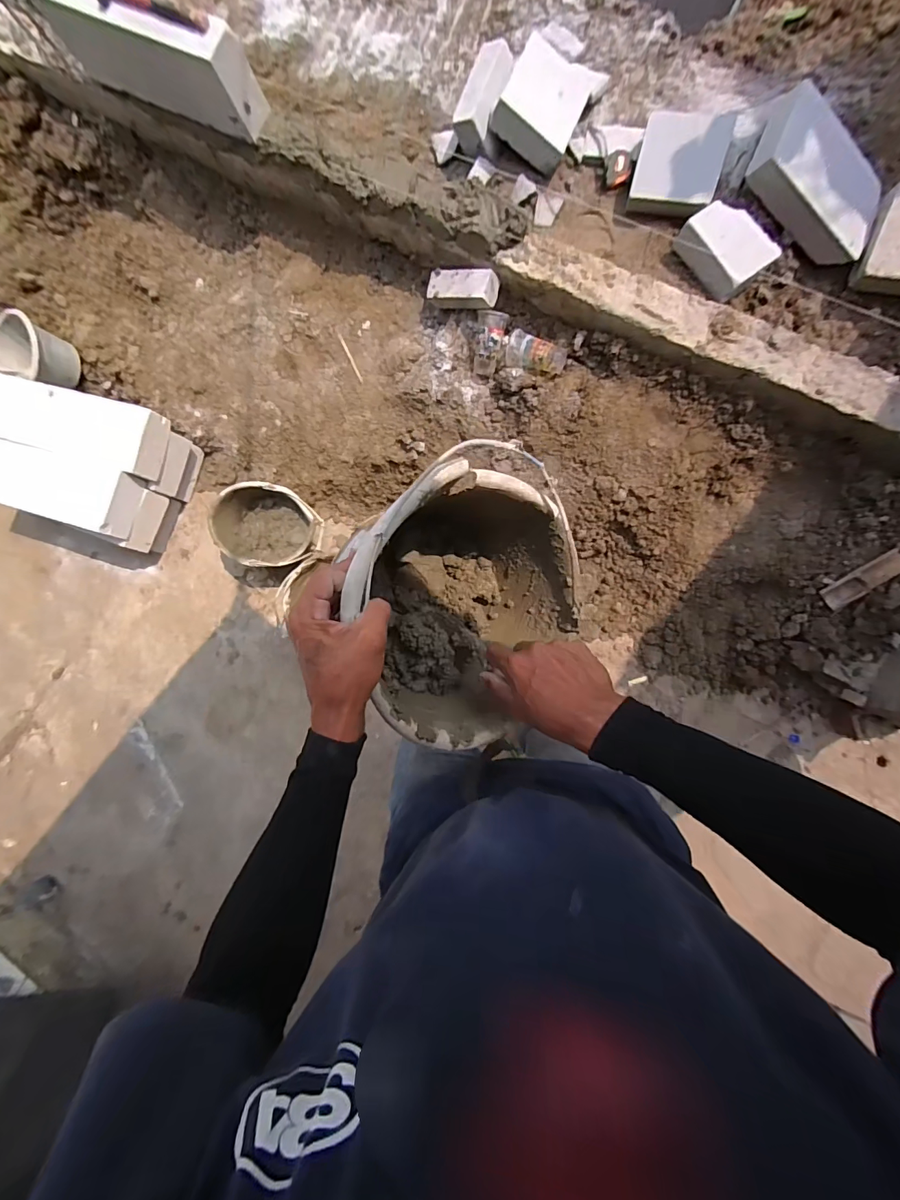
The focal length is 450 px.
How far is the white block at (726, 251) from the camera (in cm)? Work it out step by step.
Opposite edges: (692, 216), (750, 282)
Actual span ≈ 20.3 cm
Span in the image = sqrt((750 - 692)^2 + (282 - 216)^2) = 88 px
Distance = focal length * actual span / span in the image = 450 * 20.3 / 88 = 103.8 cm
